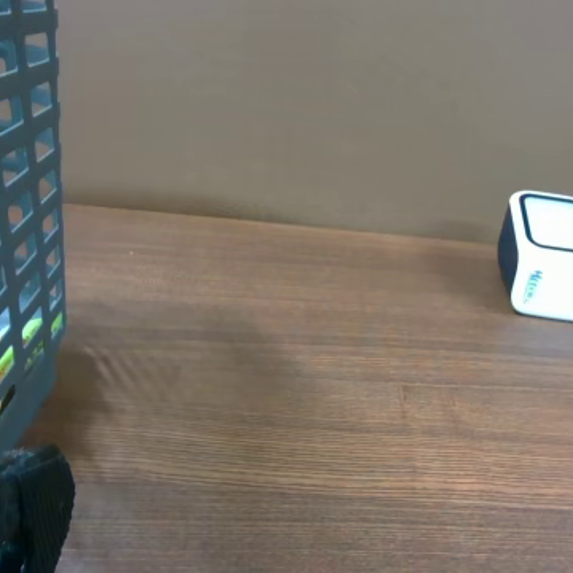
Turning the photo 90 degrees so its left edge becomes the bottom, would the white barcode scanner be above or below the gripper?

Above

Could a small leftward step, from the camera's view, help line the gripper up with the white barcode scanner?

No

